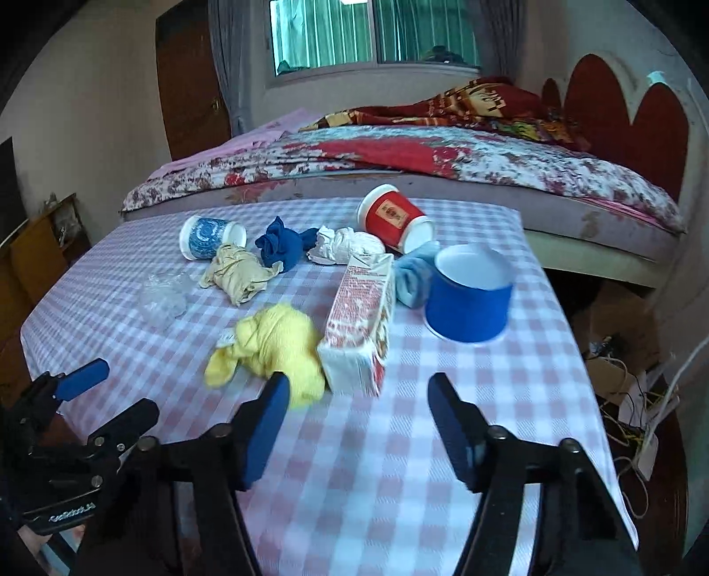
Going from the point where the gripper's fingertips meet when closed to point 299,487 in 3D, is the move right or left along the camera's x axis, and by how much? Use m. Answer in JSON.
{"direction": "left", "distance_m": 0.036}

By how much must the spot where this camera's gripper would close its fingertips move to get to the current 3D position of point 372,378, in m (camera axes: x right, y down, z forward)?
(0.009, 0.009, 0.037)

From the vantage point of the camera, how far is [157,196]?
2.098 ft

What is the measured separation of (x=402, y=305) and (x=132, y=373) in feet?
0.960

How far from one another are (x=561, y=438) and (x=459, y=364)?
10.0cm

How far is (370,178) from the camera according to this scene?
0.520m

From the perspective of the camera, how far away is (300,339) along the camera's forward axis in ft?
0.575

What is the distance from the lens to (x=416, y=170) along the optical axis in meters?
0.493

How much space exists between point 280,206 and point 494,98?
1.194 meters

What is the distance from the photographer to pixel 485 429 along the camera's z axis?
7.5 cm

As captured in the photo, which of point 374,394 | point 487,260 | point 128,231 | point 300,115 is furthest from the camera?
point 300,115

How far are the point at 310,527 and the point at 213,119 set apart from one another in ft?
8.494

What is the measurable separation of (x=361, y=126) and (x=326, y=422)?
3.818 feet

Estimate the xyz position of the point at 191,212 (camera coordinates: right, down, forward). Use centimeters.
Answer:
(-42.2, -23.7, 57.5)

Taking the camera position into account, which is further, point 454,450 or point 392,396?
point 392,396

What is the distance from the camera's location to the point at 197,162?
70.1 centimetres

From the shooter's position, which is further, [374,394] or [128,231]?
[128,231]

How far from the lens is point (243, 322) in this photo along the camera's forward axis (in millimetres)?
187

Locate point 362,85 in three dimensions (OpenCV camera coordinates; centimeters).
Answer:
(4.3, -153.0, 143.5)

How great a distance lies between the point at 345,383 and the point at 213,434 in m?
0.112

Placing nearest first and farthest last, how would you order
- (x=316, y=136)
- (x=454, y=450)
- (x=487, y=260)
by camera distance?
(x=454, y=450), (x=487, y=260), (x=316, y=136)

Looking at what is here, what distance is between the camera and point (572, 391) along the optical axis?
15.5cm

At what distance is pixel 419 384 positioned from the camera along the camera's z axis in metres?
0.186

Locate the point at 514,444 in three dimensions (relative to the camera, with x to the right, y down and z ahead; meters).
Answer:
(0.048, 0.043, 0.066)

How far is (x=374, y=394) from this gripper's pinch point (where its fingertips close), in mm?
58

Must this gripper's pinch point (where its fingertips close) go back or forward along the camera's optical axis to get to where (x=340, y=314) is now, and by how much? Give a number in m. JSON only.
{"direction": "forward", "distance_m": 0.050}

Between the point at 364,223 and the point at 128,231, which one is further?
the point at 128,231
